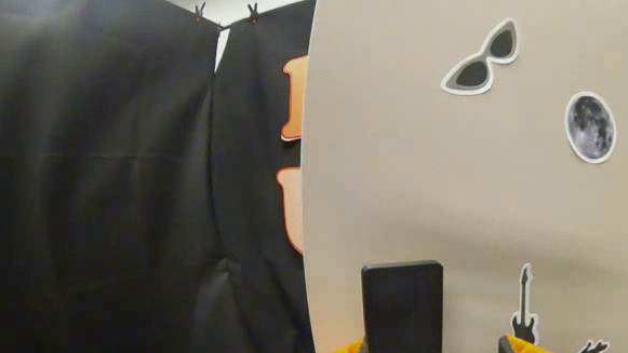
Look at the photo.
In camera coordinates, pixel (292, 249) has a depth of 42 in.
By my estimate, pixel (262, 285) is 43 in from the camera.
Looking through the camera, pixel (240, 133) is about 47 in away.
The depth of pixel (298, 96) is 42 in.
Straight-line distance, pixel (298, 96) to pixel (262, 285): 27 in.
